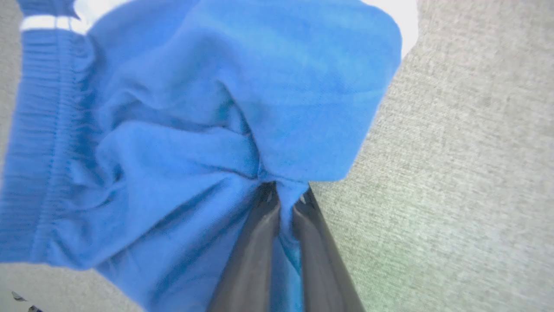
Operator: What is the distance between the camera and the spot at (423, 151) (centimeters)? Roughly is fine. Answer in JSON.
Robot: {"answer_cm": 9}
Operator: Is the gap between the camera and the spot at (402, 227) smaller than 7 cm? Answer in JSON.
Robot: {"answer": false}
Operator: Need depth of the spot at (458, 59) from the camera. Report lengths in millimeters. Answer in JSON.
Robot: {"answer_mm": 93}
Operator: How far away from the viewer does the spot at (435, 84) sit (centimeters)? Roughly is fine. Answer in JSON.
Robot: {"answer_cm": 9}
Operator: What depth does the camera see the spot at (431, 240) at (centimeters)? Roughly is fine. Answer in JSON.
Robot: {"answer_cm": 9}
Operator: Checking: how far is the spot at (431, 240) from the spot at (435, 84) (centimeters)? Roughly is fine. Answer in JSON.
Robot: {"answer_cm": 7}
